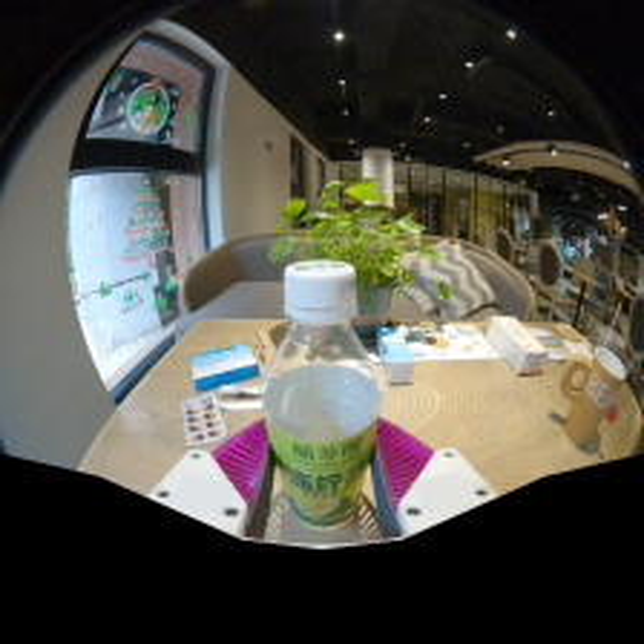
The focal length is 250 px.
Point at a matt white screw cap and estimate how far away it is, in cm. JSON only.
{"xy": [320, 288], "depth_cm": 8.8}
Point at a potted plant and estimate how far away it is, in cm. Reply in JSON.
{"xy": [357, 231], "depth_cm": 40.6}
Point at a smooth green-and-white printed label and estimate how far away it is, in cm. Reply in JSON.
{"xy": [323, 464], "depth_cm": 10.2}
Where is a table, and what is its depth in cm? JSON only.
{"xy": [490, 421], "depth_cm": 26.7}
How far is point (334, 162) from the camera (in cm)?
533.2
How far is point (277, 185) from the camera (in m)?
2.661
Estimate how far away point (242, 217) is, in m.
1.872
